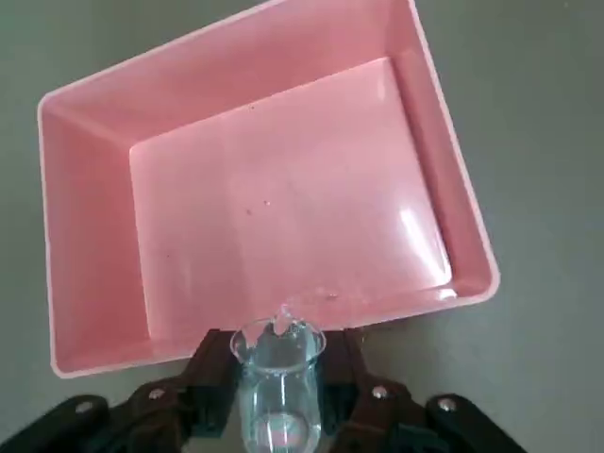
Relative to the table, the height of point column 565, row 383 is 0 mm.
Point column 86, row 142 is 60 mm above the table.
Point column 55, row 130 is 91 mm above the table.
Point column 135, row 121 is 35 mm above the table.
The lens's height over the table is 330 mm.
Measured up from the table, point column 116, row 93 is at 79 mm.
